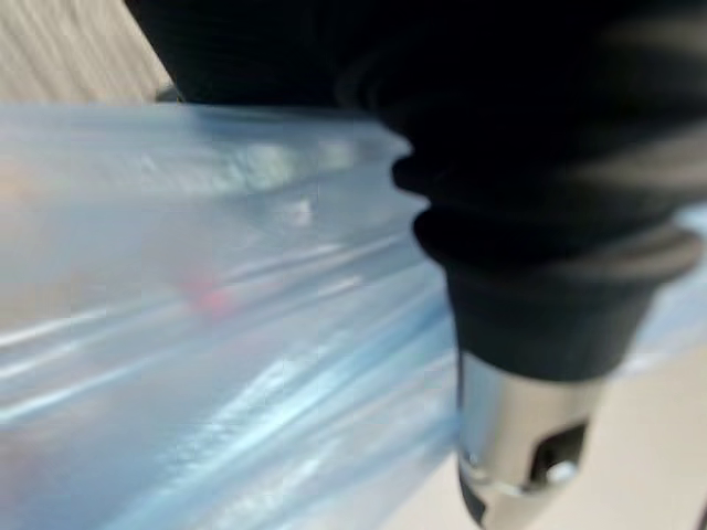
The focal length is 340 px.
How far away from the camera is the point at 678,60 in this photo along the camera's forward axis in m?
0.093
